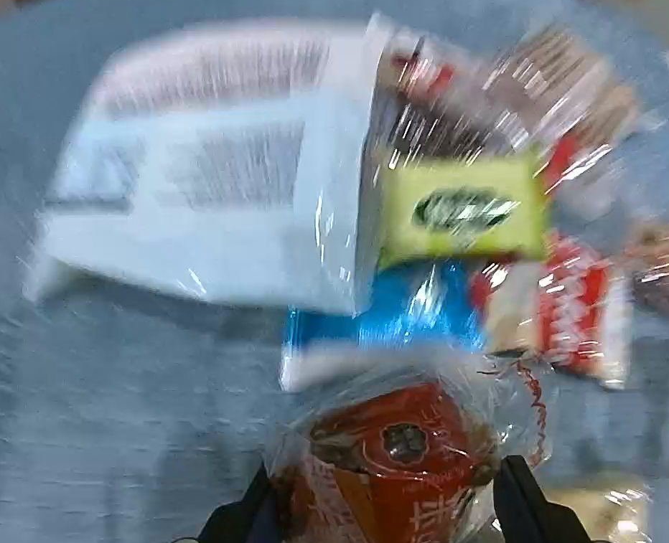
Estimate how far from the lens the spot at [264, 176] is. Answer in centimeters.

13.5

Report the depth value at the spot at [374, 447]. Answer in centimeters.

8.5

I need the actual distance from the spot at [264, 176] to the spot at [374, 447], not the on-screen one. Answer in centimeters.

8.8

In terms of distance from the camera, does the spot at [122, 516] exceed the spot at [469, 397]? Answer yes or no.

yes

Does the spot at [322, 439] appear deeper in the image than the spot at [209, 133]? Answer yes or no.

no

